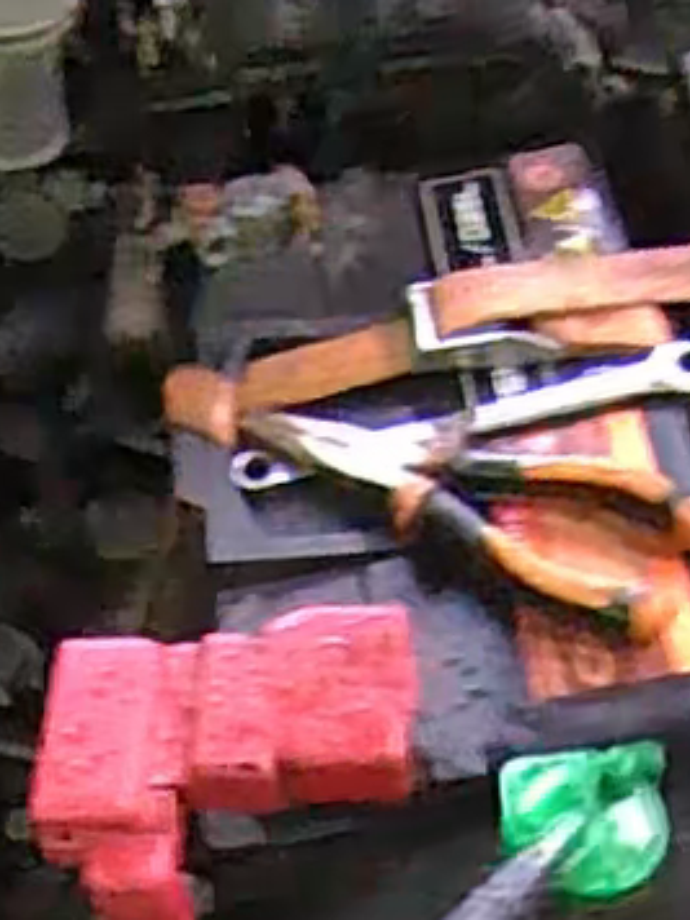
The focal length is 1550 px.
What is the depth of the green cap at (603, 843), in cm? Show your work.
Edge pixels: (498, 819), (670, 819)
Real span ≈ 4.3 cm
Apparent span = 670 - 498 = 172 px
Distance from the camera = focal length · real span / apparent span = 1550 · 4.3 / 172 = 38.8 cm
